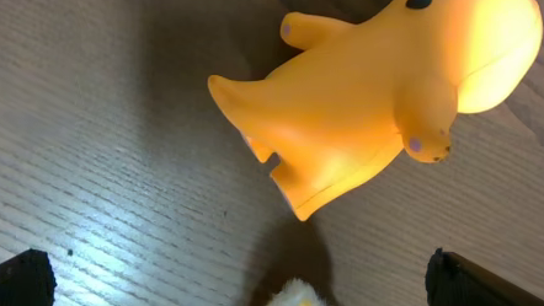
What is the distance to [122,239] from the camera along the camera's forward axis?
0.202 meters

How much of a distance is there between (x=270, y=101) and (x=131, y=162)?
0.087 meters

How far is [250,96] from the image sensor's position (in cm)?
14.9

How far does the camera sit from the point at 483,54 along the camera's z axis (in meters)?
0.160

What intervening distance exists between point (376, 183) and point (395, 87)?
0.275 ft

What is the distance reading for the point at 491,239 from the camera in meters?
0.247

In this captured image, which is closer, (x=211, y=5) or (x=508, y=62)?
(x=508, y=62)

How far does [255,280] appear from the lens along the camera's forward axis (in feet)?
0.720

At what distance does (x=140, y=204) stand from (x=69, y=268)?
49 mm

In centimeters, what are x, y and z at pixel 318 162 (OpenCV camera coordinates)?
(1.7, 0.4, 15.7)

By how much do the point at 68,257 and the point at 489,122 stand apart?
0.788ft

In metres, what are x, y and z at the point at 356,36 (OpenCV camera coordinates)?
(0.036, -0.050, 0.172)

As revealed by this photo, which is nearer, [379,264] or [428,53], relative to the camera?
[428,53]

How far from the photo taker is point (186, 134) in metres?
0.201

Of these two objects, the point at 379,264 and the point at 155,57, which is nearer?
the point at 155,57

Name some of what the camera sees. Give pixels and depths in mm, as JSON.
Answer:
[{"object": "yellow toy", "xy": [379, 82], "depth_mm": 157}]

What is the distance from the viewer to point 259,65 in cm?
20.4

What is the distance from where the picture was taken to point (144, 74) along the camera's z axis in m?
0.193
